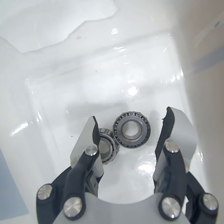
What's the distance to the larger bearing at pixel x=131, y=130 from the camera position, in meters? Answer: 0.138 m.
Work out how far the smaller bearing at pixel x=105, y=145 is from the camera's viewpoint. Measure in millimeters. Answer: Maybe 130 mm.
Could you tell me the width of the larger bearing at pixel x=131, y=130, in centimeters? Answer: Just about 3.8 cm.
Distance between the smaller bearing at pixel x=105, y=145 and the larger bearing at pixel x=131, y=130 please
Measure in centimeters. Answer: Estimated: 3.1 cm.
